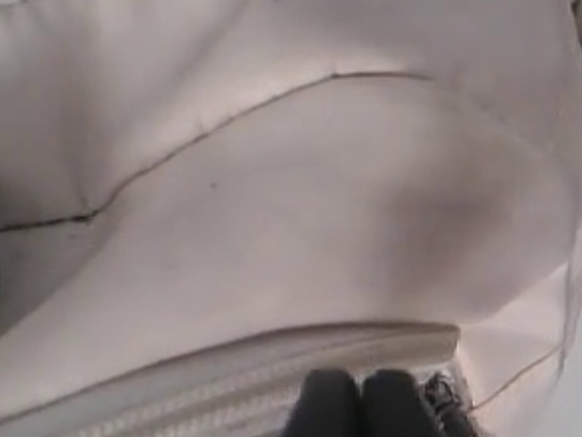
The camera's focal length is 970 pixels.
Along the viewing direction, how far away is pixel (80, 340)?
5.2in
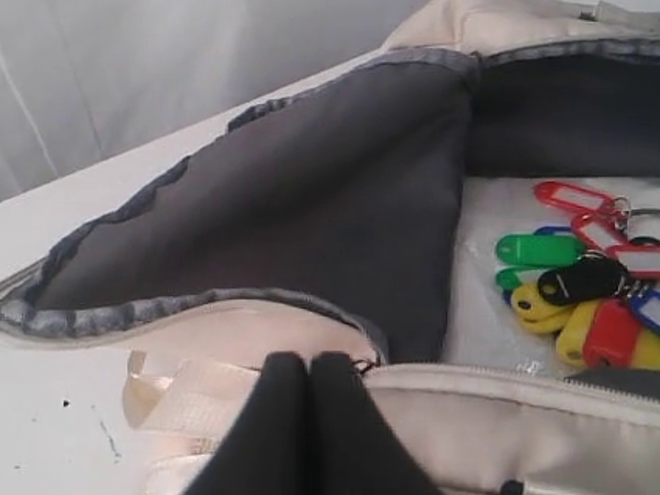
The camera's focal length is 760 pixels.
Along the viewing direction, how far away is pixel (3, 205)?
25.1in
